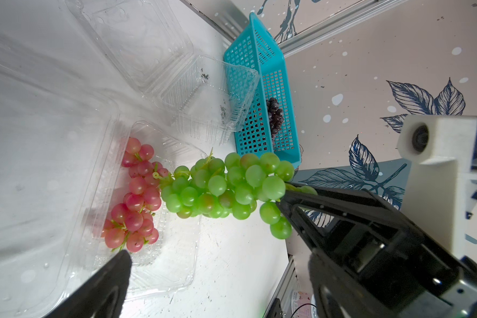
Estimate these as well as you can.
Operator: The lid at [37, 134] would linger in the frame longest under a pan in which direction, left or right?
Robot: left
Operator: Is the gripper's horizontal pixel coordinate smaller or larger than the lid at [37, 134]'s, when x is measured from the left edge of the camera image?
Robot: larger
